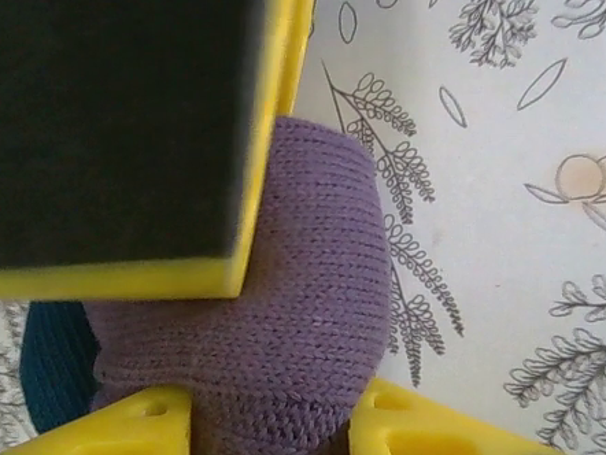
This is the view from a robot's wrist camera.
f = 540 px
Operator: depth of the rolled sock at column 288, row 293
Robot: About 0.081m
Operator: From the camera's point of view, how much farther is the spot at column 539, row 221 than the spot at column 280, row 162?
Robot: About 0.025m
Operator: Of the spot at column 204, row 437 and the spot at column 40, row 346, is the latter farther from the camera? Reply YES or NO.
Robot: YES
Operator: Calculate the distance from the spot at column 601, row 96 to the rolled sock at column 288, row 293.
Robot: About 0.081m
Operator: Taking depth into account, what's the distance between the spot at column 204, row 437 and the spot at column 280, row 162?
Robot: About 0.044m
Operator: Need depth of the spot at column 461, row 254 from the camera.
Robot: About 0.116m
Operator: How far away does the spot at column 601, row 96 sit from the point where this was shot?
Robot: About 0.115m
